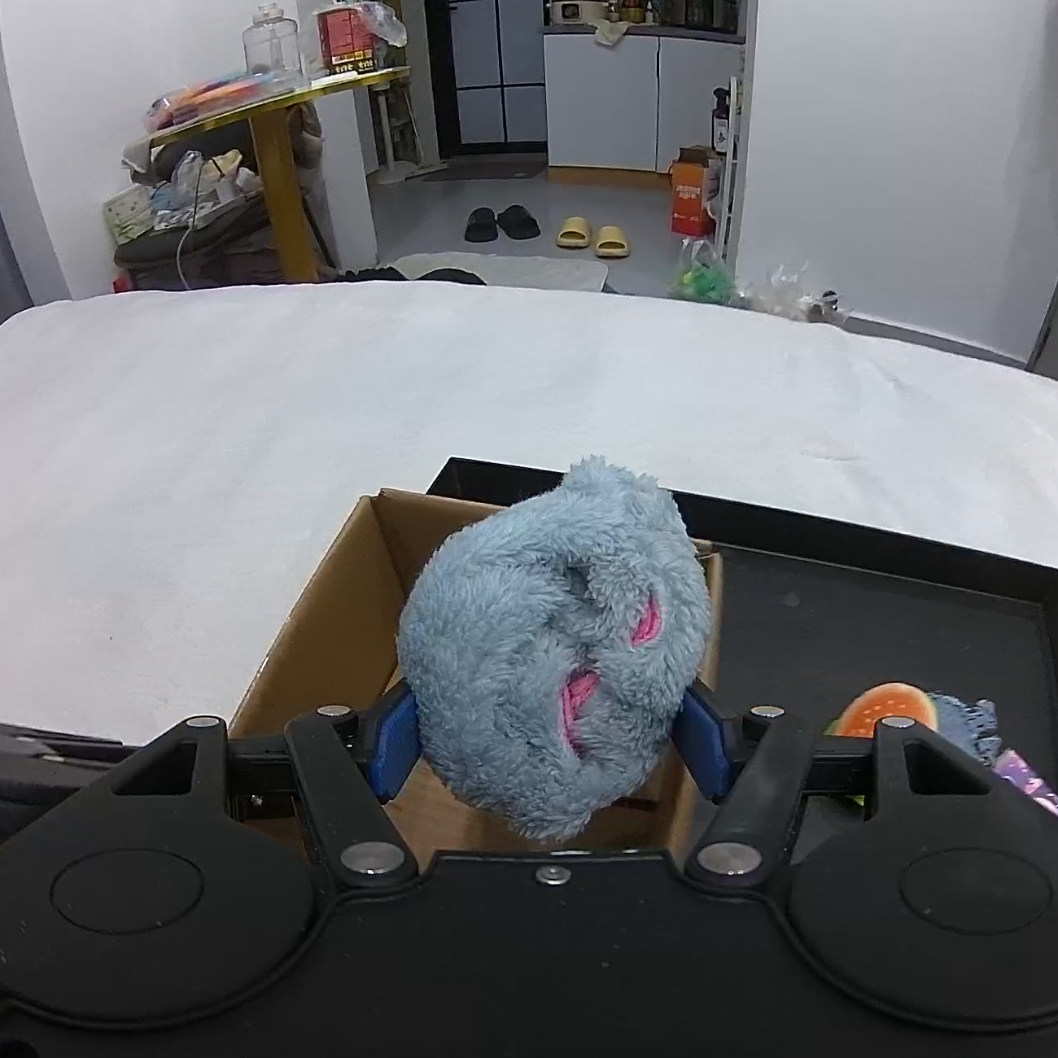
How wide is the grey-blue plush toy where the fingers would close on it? 65 mm
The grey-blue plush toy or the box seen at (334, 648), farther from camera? The box
